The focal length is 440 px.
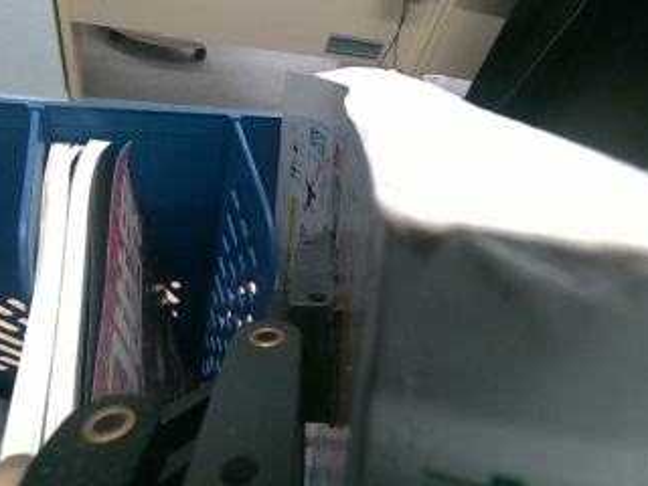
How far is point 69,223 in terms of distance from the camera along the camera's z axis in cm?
16.4

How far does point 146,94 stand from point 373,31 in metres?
0.850

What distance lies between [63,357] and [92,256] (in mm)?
39

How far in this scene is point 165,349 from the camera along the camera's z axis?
263mm

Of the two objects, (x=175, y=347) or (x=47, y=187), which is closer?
(x=47, y=187)

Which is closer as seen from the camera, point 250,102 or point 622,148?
point 622,148

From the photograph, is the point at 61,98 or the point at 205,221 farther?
the point at 61,98

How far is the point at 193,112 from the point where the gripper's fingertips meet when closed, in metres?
0.138

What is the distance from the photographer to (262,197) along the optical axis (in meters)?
0.182

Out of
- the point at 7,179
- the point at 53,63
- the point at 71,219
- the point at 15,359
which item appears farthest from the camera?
the point at 53,63

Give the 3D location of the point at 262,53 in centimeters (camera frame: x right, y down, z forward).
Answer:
(-29.5, -90.8, 210.5)

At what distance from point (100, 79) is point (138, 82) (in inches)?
5.13

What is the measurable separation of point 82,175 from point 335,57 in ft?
5.032

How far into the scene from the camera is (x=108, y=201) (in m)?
0.179

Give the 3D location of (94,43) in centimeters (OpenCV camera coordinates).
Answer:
(-89.5, -77.8, 171.1)

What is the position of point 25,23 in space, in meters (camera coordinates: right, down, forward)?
(-0.798, -0.588, 1.176)

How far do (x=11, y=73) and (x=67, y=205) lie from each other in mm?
1434

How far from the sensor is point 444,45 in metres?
1.659

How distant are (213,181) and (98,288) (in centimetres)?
10.4

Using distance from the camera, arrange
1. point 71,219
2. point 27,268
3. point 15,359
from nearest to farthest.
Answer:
point 27,268
point 71,219
point 15,359

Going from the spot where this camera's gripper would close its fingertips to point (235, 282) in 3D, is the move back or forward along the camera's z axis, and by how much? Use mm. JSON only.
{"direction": "forward", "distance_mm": 119}

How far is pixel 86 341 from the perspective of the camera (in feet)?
0.446

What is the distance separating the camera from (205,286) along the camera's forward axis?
1.013 ft

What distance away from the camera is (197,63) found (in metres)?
1.858

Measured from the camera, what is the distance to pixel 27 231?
141 mm

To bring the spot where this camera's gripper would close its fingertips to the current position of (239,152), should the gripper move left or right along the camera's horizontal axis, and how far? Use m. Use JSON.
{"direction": "left", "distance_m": 0.050}

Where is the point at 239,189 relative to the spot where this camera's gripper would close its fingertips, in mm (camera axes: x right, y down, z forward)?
(-51, -33, 97)
